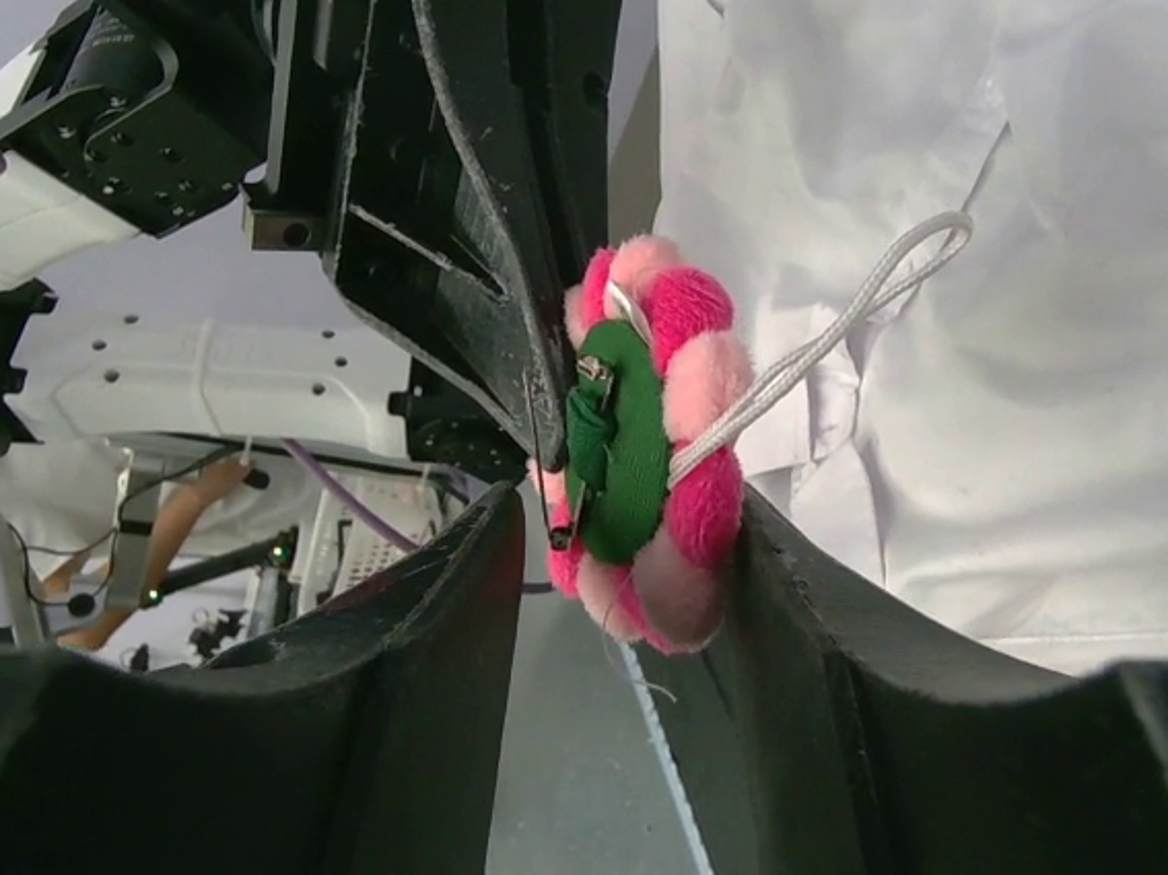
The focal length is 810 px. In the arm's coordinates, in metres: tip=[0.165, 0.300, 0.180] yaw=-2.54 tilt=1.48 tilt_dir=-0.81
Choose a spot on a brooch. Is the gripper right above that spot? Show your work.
Brooch: pixel (647, 439)
Where the gripper would land: (1142, 602)
Error right in the picture ≈ 0.023 m (as if seen from straight overhead; perspective puts the point's pixel left of the landing spot)
Error up in the picture ≈ 0.000 m
Picture right, in the arm's axes = (cos(yaw), sin(yaw)) = (cos(-2.54), sin(-2.54)) = (-0.824, -0.566)
Picture up, in the arm's axes = (-sin(yaw), cos(yaw)) = (0.566, -0.824)
Move = error right × picture right + error up × picture up = 0.023 × (-0.824, -0.566) + 0.000 × (0.566, -0.824) = (-0.019, -0.013) m
Target = tip + move = (0.165, 0.300) + (-0.019, -0.013) = (0.146, 0.287) m
Distance to move = √((-0.019)² + (-0.013)²) = 0.023 m
Lined up (within 0.02 m)? 0.023 ≥ 0.02, so no
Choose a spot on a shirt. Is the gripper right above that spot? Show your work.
Shirt: pixel (1055, 196)
Where the gripper would land: (1142, 602)
Error right in the picture ≈ 0.027 m (as if seen from straight overhead; perspective puts the point's pixel left of the landing spot)
Error up in the picture ≈ 0.110 m
Picture right, in the arm's axes = (cos(yaw), sin(yaw)) = (cos(-2.54), sin(-2.54)) = (-0.824, -0.566)
Picture up, in the arm's axes = (-sin(yaw), cos(yaw)) = (0.566, -0.824)
Move = error right × picture right + error up × picture up = 0.027 × (-0.824, -0.566) + 0.110 × (0.566, -0.824) = (0.040, -0.106) m
Target = tip + move = (0.165, 0.300) + (0.040, -0.106) = (0.205, 0.194) m
Distance to move = √(0.040² + (-0.106)²) = 0.113 m
Lined up (within 0.02 m)? 0.113 ≥ 0.02, so no
